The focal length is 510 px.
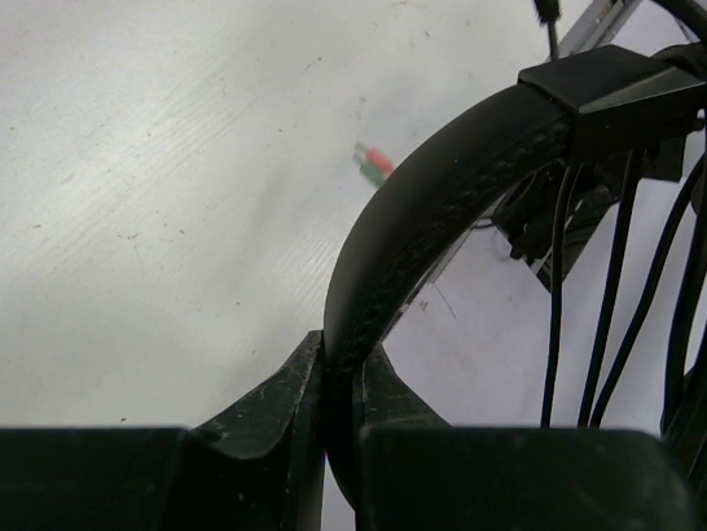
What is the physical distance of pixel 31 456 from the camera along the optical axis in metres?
0.032

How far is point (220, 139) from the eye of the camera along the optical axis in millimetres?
389

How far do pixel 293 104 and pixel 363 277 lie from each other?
344mm

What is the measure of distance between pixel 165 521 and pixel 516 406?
493mm

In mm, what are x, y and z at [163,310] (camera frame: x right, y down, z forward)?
(-134, 32, 361)

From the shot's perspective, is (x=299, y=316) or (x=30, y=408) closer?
(x=30, y=408)

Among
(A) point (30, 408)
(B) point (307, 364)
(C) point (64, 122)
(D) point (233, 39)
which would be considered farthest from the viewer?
(D) point (233, 39)

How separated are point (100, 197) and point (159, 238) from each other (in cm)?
4.7

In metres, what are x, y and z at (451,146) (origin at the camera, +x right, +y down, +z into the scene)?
(0.019, -0.023, 0.099)

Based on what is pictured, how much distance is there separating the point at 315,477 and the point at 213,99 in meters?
0.355

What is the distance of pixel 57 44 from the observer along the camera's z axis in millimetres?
349

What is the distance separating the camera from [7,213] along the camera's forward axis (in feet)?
1.073

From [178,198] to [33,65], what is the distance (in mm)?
122

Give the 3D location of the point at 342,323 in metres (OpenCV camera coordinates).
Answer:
(-0.002, 0.012, 0.106)

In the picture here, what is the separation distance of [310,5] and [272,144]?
0.126 meters

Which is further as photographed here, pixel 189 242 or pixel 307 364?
pixel 189 242

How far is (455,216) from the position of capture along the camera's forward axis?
94mm

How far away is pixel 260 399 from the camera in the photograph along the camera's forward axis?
0.093 m

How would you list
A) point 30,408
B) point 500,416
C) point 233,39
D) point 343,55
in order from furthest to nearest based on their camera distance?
1. point 500,416
2. point 343,55
3. point 233,39
4. point 30,408

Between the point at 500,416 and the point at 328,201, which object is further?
the point at 500,416

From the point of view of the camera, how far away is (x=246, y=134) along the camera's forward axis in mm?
398

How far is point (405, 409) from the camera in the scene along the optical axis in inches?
3.39

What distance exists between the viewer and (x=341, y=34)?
0.440 meters
